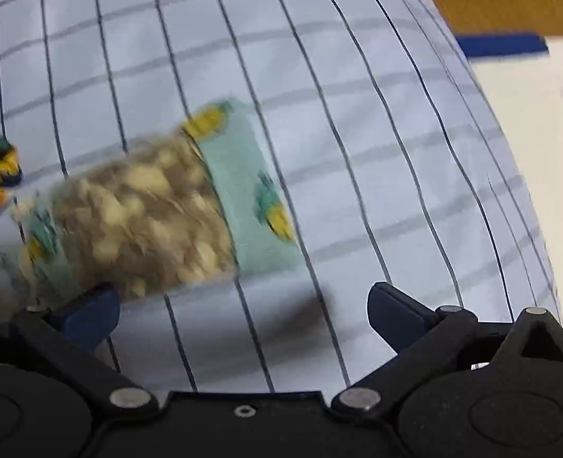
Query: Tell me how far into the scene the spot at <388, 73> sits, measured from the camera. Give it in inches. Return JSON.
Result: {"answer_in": 8.2}
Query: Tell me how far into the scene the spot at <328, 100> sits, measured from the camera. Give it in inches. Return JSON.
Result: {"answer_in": 7.8}
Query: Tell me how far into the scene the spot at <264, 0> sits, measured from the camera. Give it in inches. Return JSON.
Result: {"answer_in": 7.9}
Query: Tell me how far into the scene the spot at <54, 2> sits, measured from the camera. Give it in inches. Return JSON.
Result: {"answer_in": 7.0}
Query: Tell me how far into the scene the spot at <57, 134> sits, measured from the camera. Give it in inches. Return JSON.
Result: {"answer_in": 6.9}
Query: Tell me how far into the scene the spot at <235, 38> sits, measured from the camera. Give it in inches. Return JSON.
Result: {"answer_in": 7.6}
